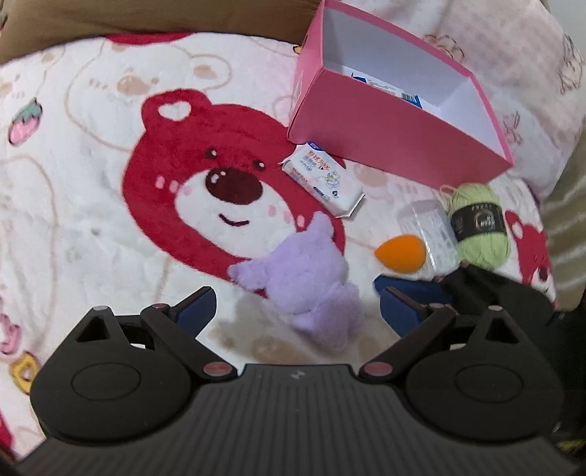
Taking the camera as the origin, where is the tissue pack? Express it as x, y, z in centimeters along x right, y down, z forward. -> (3.0, -4.6, 26.8)
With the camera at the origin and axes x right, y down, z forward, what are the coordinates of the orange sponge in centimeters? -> (10.3, 2.6, 25.4)
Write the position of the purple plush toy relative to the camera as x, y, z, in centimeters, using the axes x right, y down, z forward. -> (1.2, 4.5, 20.0)
